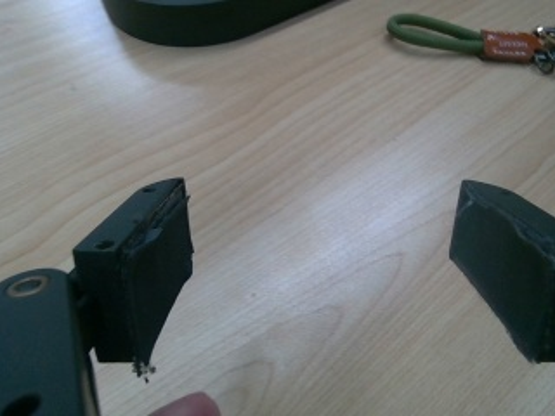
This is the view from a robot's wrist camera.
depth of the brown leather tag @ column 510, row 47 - 24.5 cm
